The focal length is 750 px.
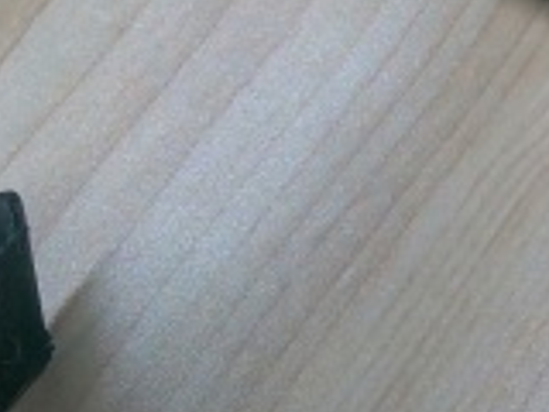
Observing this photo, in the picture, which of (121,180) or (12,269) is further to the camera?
(121,180)

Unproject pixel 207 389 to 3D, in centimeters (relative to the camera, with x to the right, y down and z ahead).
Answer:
(-0.8, 2.3, 9.3)

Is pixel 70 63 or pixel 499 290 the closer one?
pixel 499 290

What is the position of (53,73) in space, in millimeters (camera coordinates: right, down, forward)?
(-32, -20, 115)

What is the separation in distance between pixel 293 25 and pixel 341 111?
17 mm

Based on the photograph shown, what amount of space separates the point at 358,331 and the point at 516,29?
0.053 meters

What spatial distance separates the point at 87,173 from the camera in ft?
0.352

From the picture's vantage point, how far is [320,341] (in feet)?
0.309

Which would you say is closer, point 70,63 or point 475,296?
point 475,296

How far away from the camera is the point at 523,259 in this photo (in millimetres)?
96

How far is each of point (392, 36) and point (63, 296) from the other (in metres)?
0.061

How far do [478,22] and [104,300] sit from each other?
0.068 m

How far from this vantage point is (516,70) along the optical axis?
109mm

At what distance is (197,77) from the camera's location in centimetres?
11.3

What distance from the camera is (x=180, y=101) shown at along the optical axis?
0.365 ft

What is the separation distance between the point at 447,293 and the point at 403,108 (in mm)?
29

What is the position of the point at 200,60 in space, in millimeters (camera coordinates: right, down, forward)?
(-11, -22, 114)

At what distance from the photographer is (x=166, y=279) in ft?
0.327

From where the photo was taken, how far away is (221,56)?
11.4cm

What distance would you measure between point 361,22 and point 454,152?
0.086 feet

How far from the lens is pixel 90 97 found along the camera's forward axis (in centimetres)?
11.3
